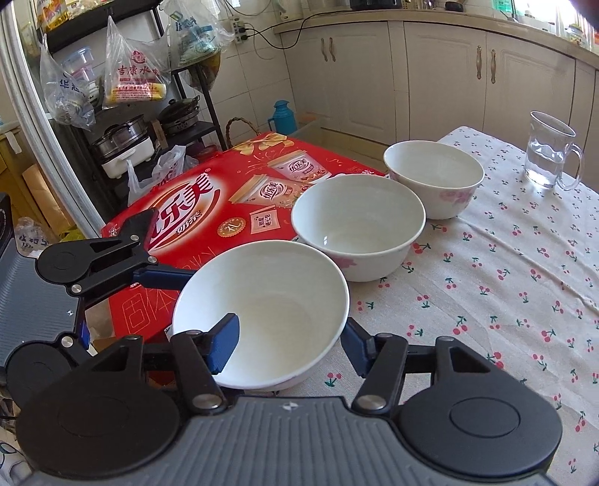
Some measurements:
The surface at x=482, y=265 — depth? 0.21 meters
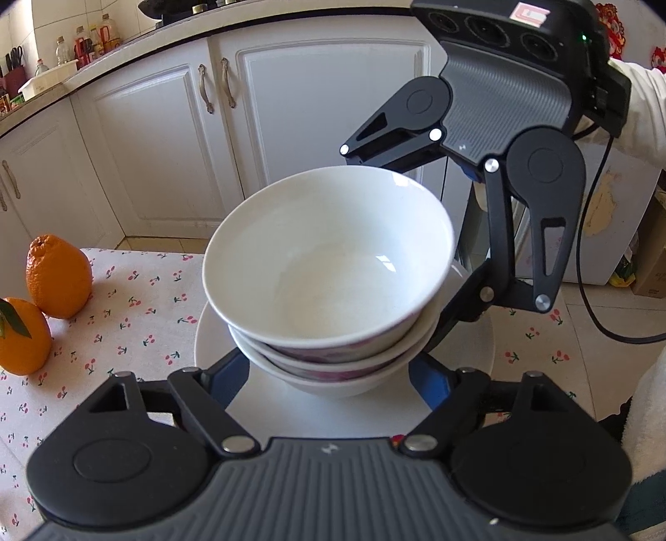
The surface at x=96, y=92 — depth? 0.65 meters
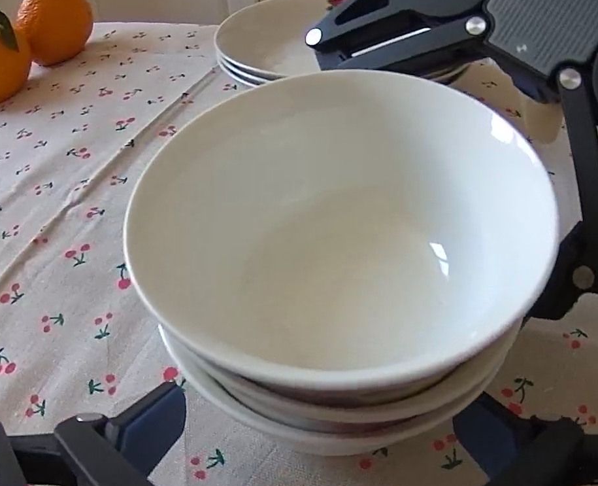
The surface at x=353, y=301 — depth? 0.14 meters
